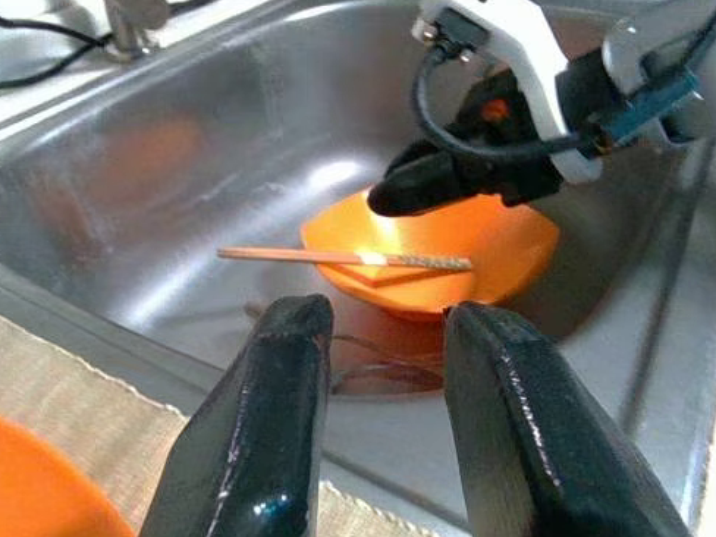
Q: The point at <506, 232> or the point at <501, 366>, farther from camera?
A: the point at <506, 232>
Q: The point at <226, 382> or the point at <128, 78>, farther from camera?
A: the point at <128, 78>
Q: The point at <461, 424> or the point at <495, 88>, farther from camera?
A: the point at <495, 88>
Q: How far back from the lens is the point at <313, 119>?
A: about 61cm
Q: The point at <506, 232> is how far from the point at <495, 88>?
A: about 23cm
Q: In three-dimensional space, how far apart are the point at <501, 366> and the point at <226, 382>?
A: about 3cm
